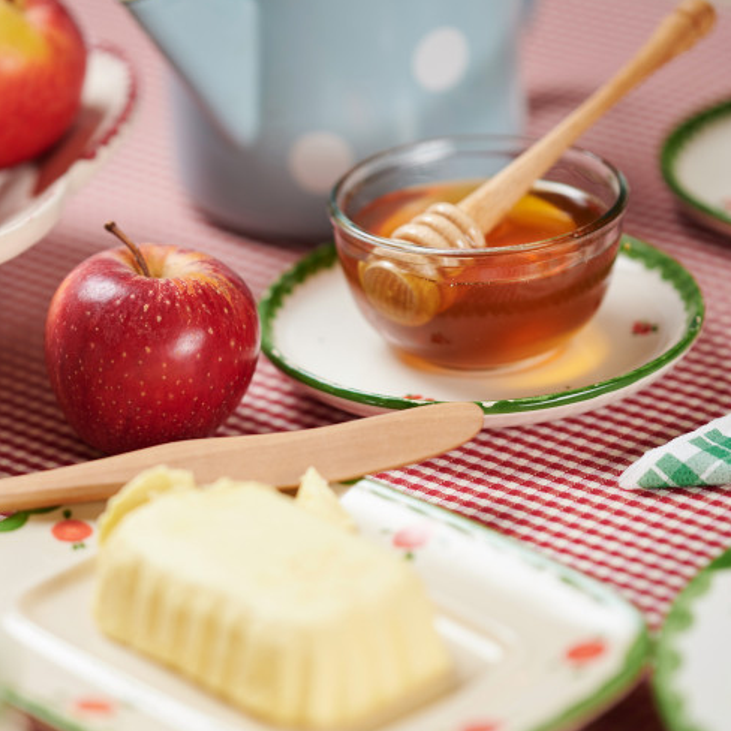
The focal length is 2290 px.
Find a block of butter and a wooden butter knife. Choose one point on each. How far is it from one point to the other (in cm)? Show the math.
Block of butter: at (268, 602), depth ≈ 63.3 cm
Wooden butter knife: at (204, 465), depth ≈ 73.4 cm
Gap across the image ≈ 4.2 cm
Depth gap = 73.4 - 63.3 = 10.1 cm
Total distance = √(gap across the image² + depth gap²) = √(4.2² + 10.1²) = 10.9 cm
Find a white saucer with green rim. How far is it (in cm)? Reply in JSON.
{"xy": [502, 396], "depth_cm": 79.6}
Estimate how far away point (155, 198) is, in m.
0.970
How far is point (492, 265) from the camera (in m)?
0.773
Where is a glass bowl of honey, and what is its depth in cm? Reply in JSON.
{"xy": [489, 277], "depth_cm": 77.5}
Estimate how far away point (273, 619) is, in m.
0.628
